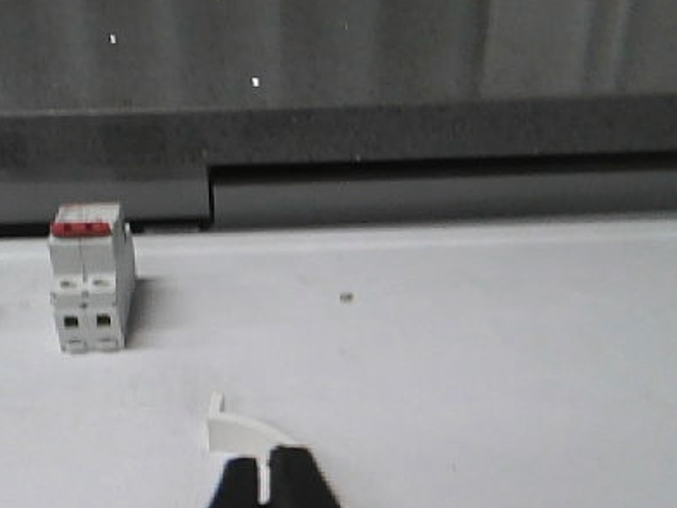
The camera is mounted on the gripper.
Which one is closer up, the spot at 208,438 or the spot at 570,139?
spot at 208,438
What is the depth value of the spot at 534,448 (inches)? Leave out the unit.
16.3
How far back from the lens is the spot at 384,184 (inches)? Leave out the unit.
23.3
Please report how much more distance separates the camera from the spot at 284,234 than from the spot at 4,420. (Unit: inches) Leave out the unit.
6.7
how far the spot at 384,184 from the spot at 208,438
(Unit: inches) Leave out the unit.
9.6
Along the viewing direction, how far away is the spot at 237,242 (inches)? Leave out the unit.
22.7
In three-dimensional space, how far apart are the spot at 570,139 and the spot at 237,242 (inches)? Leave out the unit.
8.9
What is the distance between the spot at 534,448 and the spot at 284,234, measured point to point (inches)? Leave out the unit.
9.5
